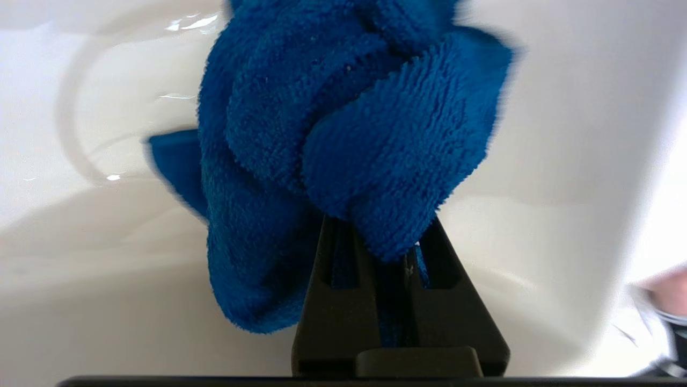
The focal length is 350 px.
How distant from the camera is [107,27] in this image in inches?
6.46

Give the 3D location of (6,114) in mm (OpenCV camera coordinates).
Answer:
(-156, -39, 159)

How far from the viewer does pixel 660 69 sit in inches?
9.56

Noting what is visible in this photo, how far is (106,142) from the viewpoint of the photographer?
0.176 meters

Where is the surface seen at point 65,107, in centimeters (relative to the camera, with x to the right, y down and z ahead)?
(-13.5, -4.4, 16.7)

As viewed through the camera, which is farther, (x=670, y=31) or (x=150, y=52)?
(x=670, y=31)

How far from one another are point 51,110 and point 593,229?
1.170 ft

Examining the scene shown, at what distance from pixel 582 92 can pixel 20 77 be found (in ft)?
1.007

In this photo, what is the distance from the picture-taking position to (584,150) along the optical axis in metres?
0.239

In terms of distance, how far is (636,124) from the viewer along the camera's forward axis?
25.2cm

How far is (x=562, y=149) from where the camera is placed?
9.09 inches

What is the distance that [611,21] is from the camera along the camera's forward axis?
21.1 cm

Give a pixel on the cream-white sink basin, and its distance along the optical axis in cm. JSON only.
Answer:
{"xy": [536, 160], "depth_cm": 22.4}

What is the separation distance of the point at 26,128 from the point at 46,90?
21 mm

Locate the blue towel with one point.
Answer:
(343, 135)

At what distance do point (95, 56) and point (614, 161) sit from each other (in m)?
0.334

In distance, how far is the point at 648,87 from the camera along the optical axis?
0.244m

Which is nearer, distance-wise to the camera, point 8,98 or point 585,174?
point 8,98
